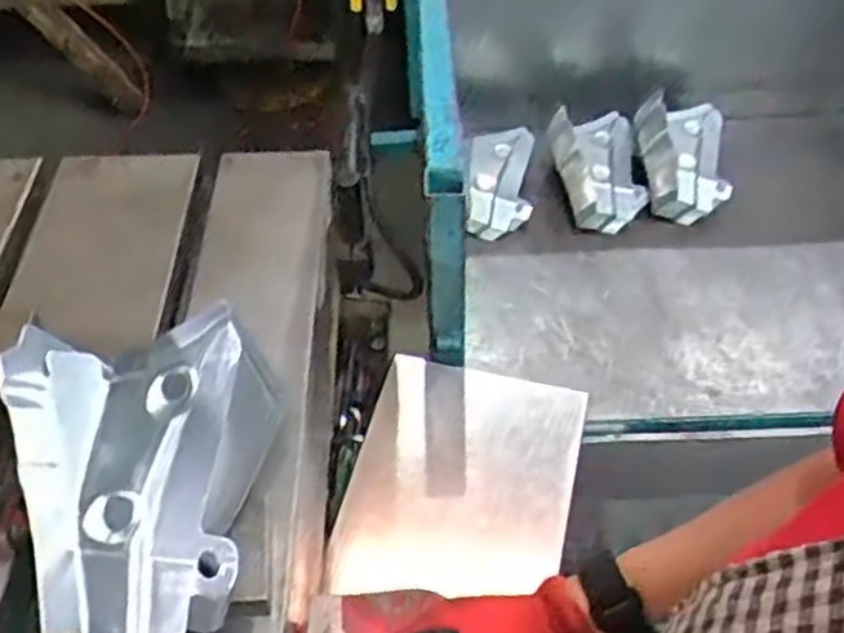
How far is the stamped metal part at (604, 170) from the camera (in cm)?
145.6
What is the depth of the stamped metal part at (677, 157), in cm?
145.5
